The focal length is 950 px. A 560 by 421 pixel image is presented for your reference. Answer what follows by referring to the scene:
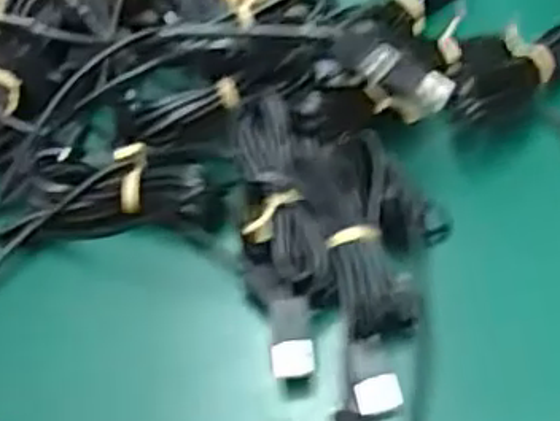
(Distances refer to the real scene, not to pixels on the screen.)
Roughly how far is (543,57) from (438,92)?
0.062 metres

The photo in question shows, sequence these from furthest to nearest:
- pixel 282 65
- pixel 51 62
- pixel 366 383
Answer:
pixel 51 62 > pixel 282 65 > pixel 366 383

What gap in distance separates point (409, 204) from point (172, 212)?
4.02 inches

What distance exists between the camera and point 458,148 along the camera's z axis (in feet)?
1.417

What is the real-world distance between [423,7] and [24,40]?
19.5 cm

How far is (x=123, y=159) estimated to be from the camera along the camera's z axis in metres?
0.411

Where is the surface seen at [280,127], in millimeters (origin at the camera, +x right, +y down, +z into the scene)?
(0, -34, 388)

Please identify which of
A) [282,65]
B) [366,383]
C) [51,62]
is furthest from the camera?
[51,62]

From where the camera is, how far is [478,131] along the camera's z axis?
42.8 centimetres

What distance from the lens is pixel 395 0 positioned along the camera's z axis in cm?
48.2

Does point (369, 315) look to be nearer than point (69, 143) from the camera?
Yes

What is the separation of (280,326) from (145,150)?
0.337 feet

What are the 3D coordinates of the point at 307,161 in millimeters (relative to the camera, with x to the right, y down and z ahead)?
(11, -20, 382)

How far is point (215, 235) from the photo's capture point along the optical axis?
40.4 cm

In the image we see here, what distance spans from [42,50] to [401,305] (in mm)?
208

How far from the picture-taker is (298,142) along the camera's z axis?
38.4cm

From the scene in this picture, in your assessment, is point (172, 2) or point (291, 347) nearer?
point (291, 347)

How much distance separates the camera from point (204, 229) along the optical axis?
406mm

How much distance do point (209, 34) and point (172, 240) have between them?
0.296ft

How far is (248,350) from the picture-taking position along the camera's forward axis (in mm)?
376

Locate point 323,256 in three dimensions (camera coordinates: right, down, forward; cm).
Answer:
(1.7, 1.8, 37.3)

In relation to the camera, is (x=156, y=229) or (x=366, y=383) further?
(x=156, y=229)

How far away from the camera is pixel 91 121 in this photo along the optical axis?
42.2cm
